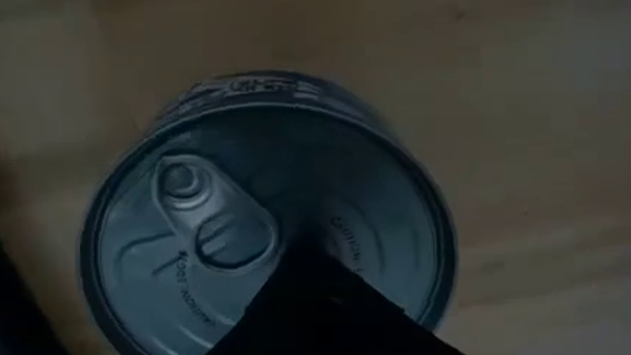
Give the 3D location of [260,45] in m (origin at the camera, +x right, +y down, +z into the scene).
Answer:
(-0.013, -0.031, 0.112)

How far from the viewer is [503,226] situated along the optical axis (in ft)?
0.465

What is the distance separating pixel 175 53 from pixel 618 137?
118 millimetres

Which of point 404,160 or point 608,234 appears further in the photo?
point 608,234

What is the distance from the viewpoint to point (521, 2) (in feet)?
0.375

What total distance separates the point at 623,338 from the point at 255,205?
0.140 metres

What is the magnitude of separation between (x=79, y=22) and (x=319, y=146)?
6.2 centimetres

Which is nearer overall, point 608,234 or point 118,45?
point 118,45

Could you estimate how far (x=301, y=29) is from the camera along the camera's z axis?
0.112 meters

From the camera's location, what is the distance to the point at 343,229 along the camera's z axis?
121 millimetres

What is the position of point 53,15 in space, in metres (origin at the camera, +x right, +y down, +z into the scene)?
(-0.060, -0.037, 0.104)

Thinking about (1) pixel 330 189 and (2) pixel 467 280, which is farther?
(2) pixel 467 280

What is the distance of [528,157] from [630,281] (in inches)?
2.41

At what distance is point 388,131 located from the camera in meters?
0.119

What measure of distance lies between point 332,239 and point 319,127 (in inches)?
1.15

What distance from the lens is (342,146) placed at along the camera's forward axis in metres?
0.114

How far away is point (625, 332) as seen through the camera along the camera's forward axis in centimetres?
16.6

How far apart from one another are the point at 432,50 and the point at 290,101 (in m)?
0.037

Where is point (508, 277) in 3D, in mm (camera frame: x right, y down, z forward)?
(60, 31, 151)

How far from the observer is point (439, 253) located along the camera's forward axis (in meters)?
0.129

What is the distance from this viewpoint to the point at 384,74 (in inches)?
4.67
